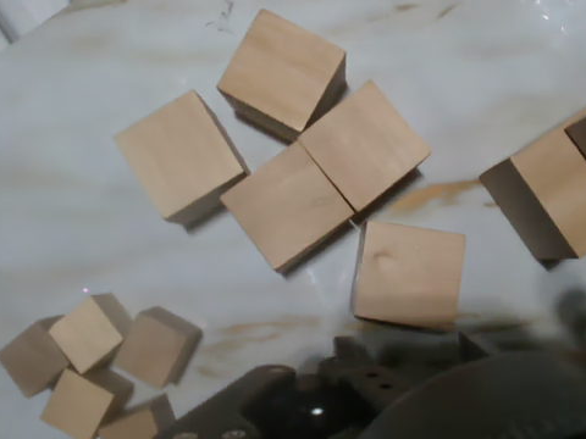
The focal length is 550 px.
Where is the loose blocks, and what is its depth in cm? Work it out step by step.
Pixel: (305, 183)
Opposite edges: (249, 236), (326, 178)
Size in the image = √((326 - 249)² + (236 - 178)²) = 96 px
Physical size ≈ 4.8 cm
Distance = focal length · physical size / size in the image = 550 · 4.8 / 96 = 27.5 cm
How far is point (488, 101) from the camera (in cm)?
32.8
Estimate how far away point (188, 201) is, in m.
0.277
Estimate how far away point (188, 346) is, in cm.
30.4
